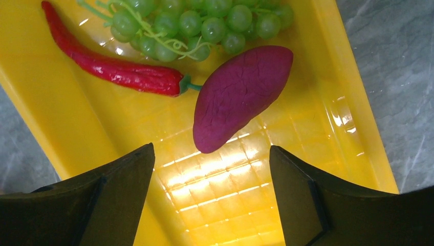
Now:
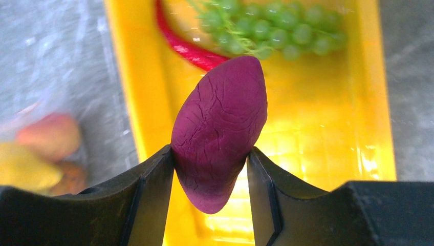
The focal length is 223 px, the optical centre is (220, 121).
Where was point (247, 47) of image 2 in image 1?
[179, 50]
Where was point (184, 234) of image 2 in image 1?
out of view
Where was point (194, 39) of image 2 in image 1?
[117, 52]
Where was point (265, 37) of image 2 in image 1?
[199, 32]
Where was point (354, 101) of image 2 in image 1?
[317, 81]
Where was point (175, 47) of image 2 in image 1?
[92, 69]
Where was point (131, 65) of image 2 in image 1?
[36, 107]
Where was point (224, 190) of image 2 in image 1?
moved
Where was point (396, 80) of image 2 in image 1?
[356, 47]
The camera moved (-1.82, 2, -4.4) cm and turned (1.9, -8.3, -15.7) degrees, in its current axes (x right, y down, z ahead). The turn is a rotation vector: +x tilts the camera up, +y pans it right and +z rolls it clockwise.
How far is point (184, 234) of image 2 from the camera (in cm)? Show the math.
In image 1: out of view, so can't triangulate
Depth by eye ≈ 29.8 cm
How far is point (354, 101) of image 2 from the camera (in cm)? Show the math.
In image 1: (317, 81)
Lens distortion: small
Without the rotation = (317, 81) rotated by (-1.9, 8.3, 15.7) degrees = (365, 120)
Parallax in y = 120 - 101 = 19 px
Pixels from centre = 120 - 121 = -1 px
Depth = (focal length * move down - pixels from centre * move ahead) / parallax = (223 * 2 - (-1) * (-4.4)) / 19 = (446 - 4.4) / 19 = 441.6 / 19 = 23.2 cm
